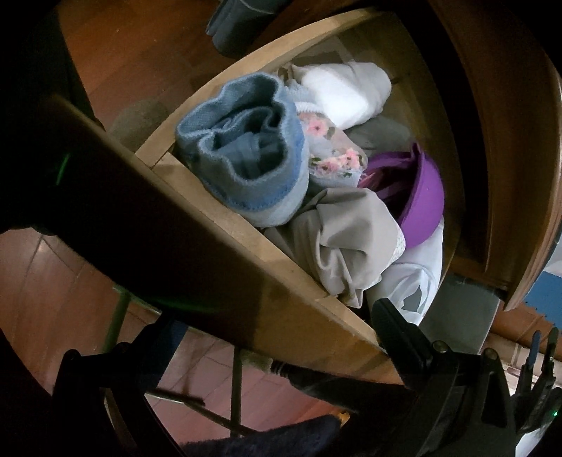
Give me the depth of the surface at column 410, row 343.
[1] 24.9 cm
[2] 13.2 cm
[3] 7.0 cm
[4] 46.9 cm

3

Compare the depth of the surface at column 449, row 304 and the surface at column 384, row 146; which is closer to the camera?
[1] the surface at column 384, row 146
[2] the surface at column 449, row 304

1

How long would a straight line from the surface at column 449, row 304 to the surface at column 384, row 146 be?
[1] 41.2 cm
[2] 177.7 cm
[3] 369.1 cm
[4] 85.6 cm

1

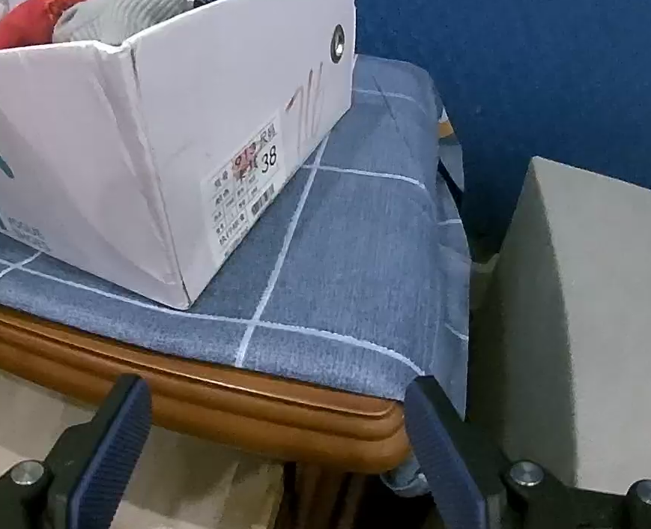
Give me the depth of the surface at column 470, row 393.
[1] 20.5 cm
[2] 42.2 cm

2

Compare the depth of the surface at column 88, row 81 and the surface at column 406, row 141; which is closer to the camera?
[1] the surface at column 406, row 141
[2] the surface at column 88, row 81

2

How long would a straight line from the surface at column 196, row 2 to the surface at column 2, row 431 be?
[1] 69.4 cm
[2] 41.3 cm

2

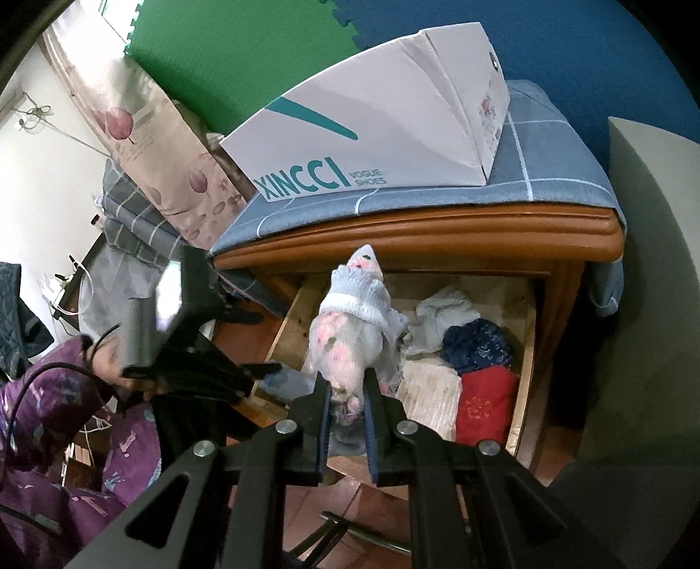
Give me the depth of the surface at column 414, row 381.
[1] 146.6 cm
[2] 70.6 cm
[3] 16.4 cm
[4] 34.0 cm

4

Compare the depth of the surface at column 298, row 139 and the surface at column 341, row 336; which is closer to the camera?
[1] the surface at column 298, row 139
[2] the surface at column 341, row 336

2

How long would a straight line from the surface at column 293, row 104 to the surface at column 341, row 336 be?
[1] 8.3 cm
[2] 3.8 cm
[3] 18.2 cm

3

